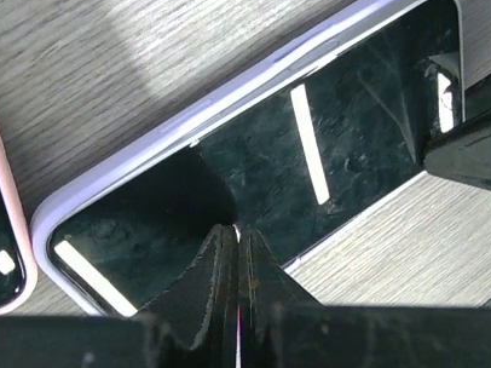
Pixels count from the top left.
Based on the photo, the length of the phone at pixel (292, 150) is estimated at 14.9 cm.
The z-distance from the camera to the phone at pixel (292, 150) is 15.1 cm.
